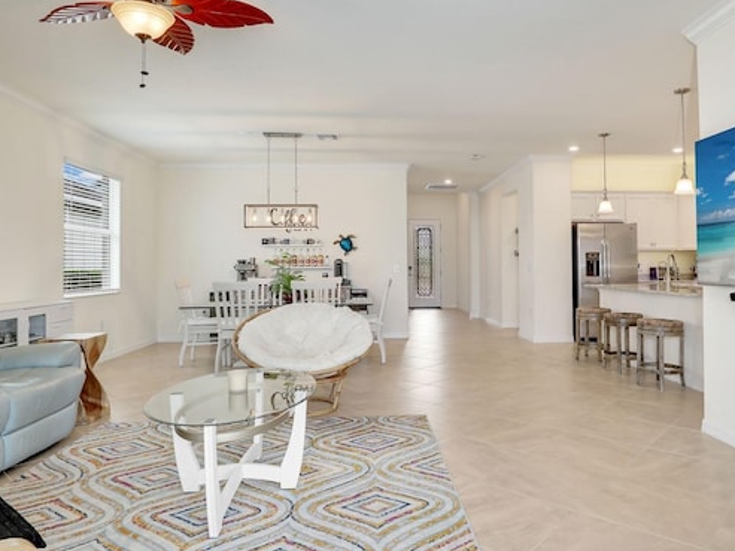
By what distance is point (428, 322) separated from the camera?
9.81m

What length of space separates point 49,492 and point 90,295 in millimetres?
3674

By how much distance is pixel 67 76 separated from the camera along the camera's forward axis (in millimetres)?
4250

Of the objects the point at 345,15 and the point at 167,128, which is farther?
the point at 167,128

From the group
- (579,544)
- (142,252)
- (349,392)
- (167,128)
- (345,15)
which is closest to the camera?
(579,544)

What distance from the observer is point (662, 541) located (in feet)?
6.95

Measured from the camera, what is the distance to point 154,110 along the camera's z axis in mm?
5153

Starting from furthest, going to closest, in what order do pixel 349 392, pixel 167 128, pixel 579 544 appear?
pixel 167 128 > pixel 349 392 > pixel 579 544

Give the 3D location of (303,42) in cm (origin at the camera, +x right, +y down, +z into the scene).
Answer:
(-42, -156, 348)

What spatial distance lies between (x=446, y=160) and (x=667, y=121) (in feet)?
9.71

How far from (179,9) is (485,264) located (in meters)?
8.48

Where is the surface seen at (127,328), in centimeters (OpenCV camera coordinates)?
(-301, 65, 691)

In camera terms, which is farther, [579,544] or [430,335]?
[430,335]

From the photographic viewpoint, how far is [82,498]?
272 centimetres

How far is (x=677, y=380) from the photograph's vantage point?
4.82 m

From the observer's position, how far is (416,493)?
2614 mm

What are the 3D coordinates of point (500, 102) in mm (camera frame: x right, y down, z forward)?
(1218, -1593, 4676)

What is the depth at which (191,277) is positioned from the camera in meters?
7.86

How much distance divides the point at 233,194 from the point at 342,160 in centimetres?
173

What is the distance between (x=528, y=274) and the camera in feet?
24.7

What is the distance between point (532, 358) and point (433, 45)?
3955 millimetres

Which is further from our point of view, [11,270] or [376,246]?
[376,246]

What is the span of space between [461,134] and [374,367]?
2.79 meters
